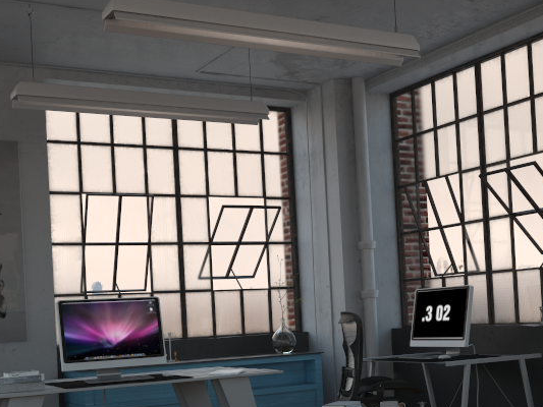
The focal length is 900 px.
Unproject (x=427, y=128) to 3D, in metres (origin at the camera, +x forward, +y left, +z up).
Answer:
(8.37, -1.44, 0.68)

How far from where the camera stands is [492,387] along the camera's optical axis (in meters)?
7.25

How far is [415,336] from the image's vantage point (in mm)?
7291

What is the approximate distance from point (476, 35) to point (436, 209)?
161 centimetres

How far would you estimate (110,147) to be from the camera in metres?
8.35

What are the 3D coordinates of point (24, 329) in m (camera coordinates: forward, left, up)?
(7.42, 2.02, -1.03)

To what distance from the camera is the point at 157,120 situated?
8.60 metres

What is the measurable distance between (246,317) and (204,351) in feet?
2.04

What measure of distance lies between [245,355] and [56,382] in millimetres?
2402

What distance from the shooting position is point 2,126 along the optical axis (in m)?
7.60

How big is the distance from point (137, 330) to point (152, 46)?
2.41 m

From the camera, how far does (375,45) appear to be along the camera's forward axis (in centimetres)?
529

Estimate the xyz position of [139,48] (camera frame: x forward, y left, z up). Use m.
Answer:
(7.41, 1.05, 1.22)

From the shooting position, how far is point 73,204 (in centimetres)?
811

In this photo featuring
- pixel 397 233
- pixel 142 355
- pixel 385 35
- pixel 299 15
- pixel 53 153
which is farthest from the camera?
pixel 397 233

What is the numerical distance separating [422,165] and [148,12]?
4333 millimetres

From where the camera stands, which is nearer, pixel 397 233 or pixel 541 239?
pixel 541 239

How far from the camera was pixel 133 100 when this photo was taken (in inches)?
254

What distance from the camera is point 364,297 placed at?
8308mm

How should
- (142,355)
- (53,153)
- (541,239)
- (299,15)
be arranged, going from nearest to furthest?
1. (142,355)
2. (299,15)
3. (541,239)
4. (53,153)

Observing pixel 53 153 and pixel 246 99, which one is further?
pixel 246 99

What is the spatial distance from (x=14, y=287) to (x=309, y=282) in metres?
2.87

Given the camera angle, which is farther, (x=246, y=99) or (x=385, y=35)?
(x=246, y=99)
